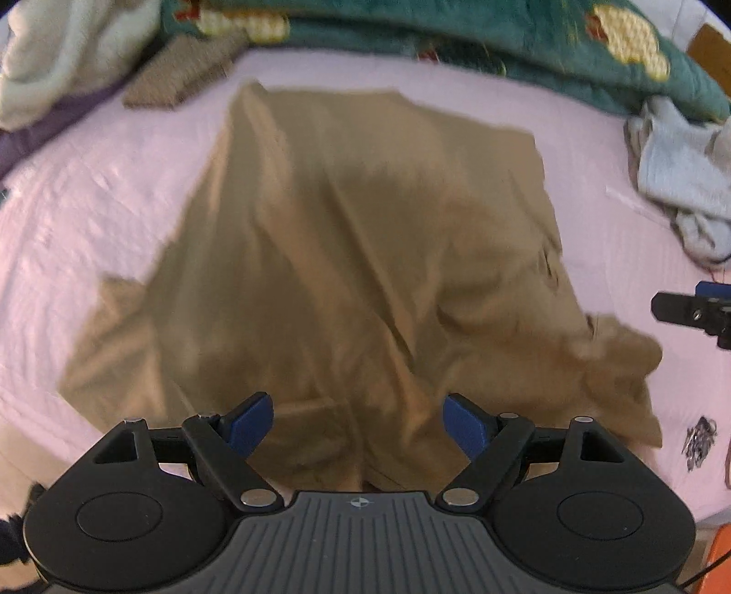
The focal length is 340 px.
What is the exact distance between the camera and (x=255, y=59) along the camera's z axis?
51.5 cm

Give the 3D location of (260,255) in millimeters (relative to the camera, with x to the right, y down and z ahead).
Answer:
(-93, -57, 309)

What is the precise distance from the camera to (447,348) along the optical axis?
28.7 centimetres

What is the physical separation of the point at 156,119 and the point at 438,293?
53.0 centimetres

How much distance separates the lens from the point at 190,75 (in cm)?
42.4

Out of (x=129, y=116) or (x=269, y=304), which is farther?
(x=129, y=116)

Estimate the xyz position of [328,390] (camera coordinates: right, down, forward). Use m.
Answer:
(-0.025, 0.059, 0.271)

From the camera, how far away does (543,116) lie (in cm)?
49.2

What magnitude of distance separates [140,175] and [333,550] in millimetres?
496

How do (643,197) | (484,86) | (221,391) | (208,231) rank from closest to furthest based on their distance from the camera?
(221,391) < (208,231) < (643,197) < (484,86)

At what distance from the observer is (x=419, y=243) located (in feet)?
1.076

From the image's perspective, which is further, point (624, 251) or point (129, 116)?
point (129, 116)

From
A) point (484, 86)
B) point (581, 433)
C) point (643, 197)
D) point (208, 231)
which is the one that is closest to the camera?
point (581, 433)

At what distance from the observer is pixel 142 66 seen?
50.4 centimetres

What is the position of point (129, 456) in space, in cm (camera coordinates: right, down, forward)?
(-6.4, 3.9, 7.4)

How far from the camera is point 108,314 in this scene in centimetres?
26.8

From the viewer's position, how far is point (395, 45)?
0.510 metres

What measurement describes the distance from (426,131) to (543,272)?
24.6cm

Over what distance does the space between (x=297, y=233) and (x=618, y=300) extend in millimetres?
379

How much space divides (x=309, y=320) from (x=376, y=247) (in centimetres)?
9.4

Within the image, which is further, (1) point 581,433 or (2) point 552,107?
(2) point 552,107

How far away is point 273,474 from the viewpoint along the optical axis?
24.8 centimetres

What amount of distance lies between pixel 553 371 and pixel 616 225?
0.932ft
